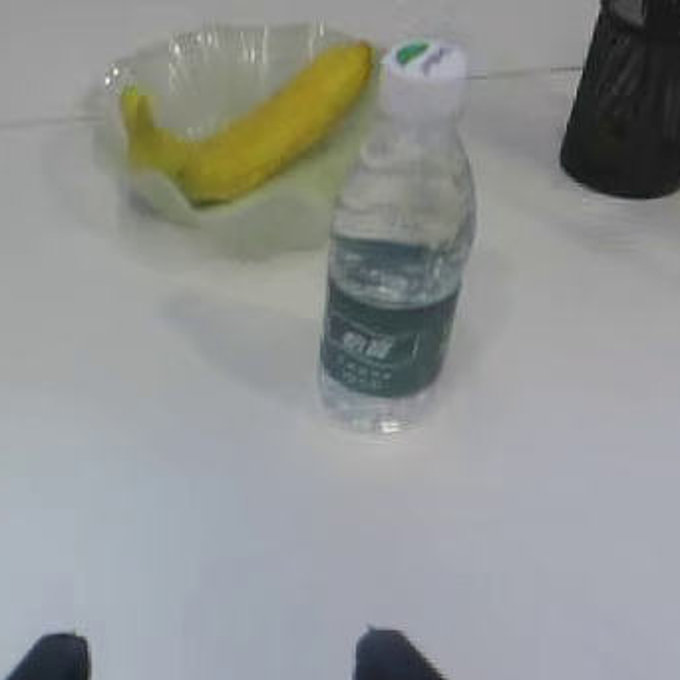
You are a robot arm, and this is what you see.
After img = np.fliplr(img), which side of the bottle located at [402, 239] is the banana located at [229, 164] on, right or left?
Answer: right
Packing a shelf left to right in the order shown in the photo, does the banana go in after or before the bottle located at [402, 239]?
Answer: before
A robot must reject the incorrect claim about distance to the camera. Which does it reject: the banana is nearer or the bottle located at [402, 239] is nearer?
Answer: the banana is nearer
If an ultrasonic sensor beside the lens pinged both, which echo would return first: the bottle located at [402, 239] or the banana?
Answer: the bottle
